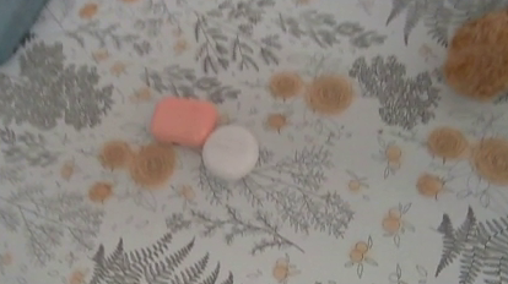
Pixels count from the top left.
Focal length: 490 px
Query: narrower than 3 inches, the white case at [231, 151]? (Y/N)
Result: Y.
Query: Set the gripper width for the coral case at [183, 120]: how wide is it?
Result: About 2.3 inches.
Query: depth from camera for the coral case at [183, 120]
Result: About 17.2 inches.
